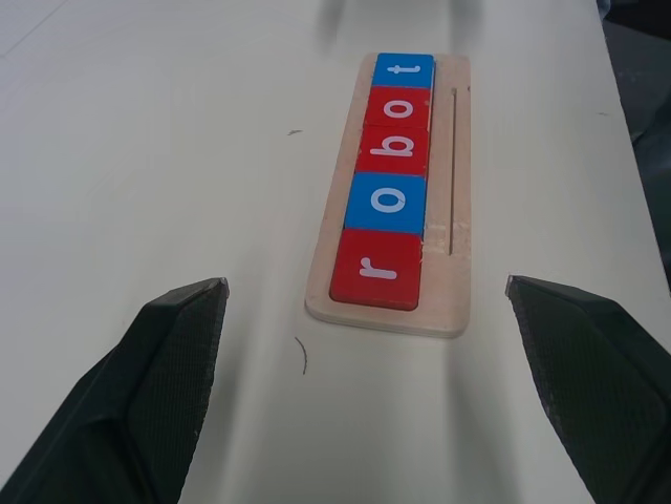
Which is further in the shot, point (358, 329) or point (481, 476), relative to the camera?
point (358, 329)

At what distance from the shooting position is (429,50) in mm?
250

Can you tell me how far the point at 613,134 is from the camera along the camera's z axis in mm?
202

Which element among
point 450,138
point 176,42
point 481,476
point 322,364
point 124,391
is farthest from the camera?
point 176,42

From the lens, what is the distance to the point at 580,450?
0.076 meters

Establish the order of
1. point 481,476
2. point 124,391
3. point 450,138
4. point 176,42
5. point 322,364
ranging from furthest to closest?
point 176,42 > point 450,138 > point 322,364 > point 481,476 > point 124,391

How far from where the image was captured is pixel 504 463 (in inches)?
4.97

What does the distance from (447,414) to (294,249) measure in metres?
0.086

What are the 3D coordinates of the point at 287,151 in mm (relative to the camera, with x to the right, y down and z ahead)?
(-24, -51, 208)

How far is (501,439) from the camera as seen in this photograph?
130 mm

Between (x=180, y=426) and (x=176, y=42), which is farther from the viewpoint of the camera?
(x=176, y=42)

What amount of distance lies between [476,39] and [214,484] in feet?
0.884

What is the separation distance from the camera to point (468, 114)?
20.4cm

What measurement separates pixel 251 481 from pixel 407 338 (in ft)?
0.227

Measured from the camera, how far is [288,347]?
151mm

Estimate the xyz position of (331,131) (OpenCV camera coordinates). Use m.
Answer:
(-0.002, -0.063, 0.215)

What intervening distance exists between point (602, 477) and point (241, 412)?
105 mm

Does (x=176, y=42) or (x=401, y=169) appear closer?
(x=401, y=169)

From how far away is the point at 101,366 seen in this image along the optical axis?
66 millimetres

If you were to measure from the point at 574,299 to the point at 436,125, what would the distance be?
5.58 inches

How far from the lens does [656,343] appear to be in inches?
2.65

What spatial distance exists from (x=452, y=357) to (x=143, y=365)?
4.28 inches

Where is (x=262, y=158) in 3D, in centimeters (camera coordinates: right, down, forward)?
(-3.6, -4.8, 20.7)
